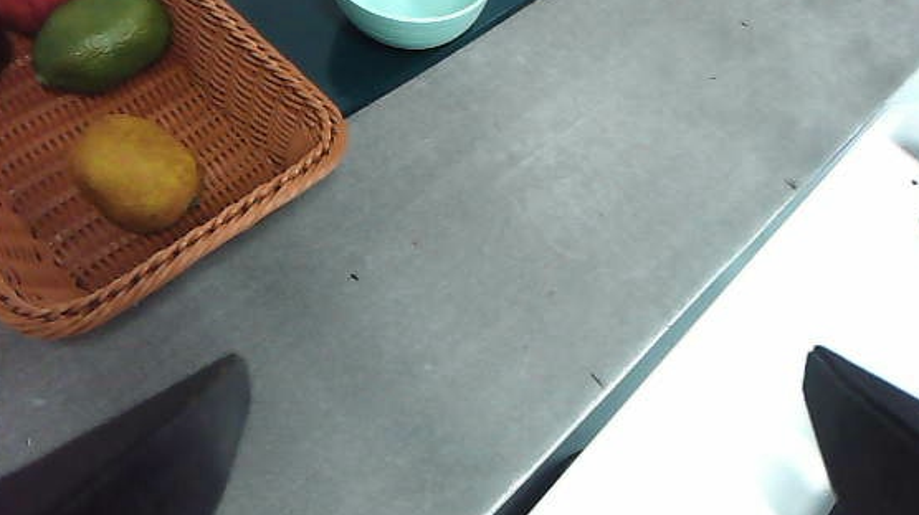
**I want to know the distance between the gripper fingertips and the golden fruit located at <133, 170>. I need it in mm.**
Measured from the fingertips, the golden fruit located at <133, 170> is 357 millimetres away.

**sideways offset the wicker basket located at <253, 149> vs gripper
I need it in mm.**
Lining my fingers up with the wicker basket located at <253, 149> takes a sideways move of 176 millimetres left.

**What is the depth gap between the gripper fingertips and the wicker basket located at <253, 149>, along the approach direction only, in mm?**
The approach-axis offset between the TCP and the wicker basket located at <253, 149> is 349 millimetres.

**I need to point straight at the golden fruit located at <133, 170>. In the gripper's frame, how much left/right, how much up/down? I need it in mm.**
The sideways and vertical offset from the gripper's axis to the golden fruit located at <133, 170> is 214 millimetres left and 61 millimetres down.

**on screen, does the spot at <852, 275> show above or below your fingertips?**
In the photo, the spot at <852, 275> is above the fingertips.

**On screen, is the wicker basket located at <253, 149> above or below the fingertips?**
In the picture, the wicker basket located at <253, 149> is above the fingertips.

